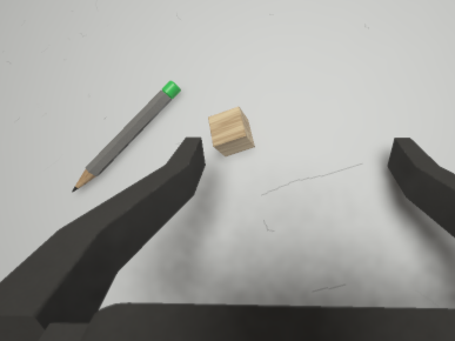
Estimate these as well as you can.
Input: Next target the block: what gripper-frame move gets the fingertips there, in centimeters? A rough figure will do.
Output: 3 left, 0 up, 2 forward
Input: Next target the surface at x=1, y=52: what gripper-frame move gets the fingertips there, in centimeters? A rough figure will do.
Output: 26 left, 1 up, 15 forward
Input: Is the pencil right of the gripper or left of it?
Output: left
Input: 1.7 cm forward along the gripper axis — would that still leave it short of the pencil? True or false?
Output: true
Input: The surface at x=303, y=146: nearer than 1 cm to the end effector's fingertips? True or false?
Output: false
